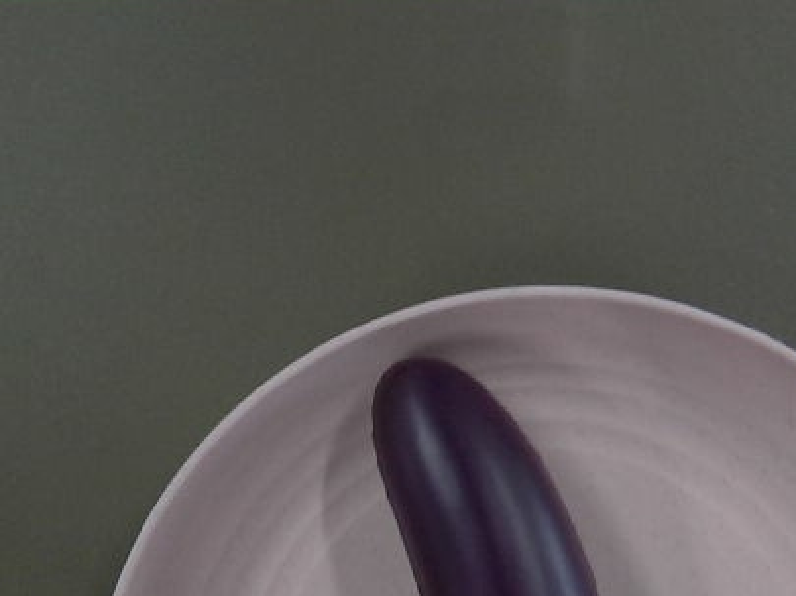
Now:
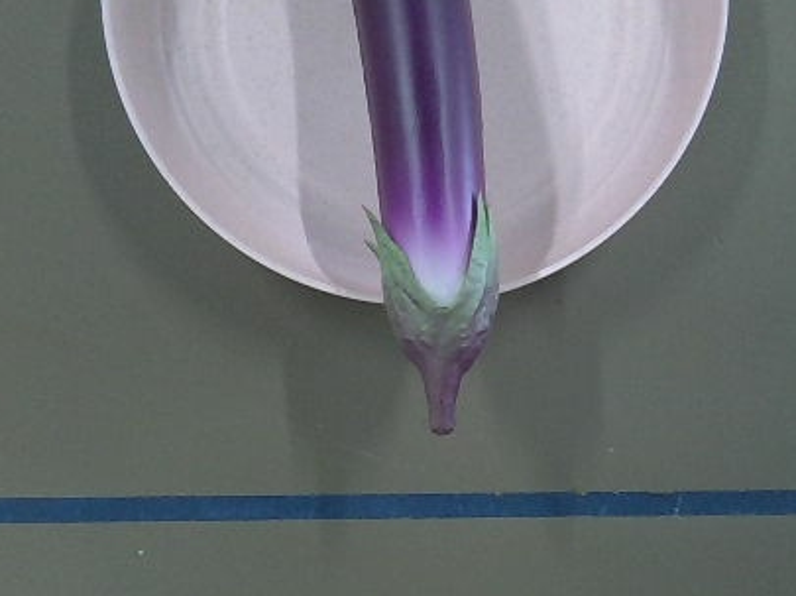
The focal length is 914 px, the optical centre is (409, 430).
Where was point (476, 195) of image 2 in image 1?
out of view
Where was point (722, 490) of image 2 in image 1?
out of view
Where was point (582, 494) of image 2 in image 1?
out of view
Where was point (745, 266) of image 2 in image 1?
out of view
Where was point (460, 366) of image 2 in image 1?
out of view
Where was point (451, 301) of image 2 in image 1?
out of view
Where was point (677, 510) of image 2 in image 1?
out of view
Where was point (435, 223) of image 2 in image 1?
out of view
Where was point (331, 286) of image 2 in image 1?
out of view
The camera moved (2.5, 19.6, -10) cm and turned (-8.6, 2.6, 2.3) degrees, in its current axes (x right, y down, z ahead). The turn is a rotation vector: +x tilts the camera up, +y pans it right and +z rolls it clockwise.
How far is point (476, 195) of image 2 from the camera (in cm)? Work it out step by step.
Match in image 1: out of view, so can't triangulate
Estimated depth ≈ 30.7 cm
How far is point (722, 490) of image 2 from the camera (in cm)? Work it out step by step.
Match in image 1: out of view, so can't triangulate
Estimated depth ≈ 36.7 cm
